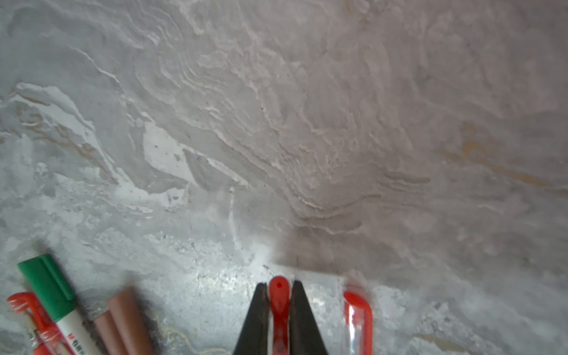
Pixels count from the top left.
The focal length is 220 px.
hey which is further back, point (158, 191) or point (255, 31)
Point (158, 191), I'd say.
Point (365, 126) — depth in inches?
3.6 inches from the camera.
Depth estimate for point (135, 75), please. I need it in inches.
Its depth is about 4.2 inches.
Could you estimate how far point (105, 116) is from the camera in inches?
Close to 4.5 inches.
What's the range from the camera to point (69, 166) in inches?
Close to 4.9 inches.
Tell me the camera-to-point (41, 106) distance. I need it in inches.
About 4.8 inches from the camera.
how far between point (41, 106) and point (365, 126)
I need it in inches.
Somewhere around 7.0 inches.
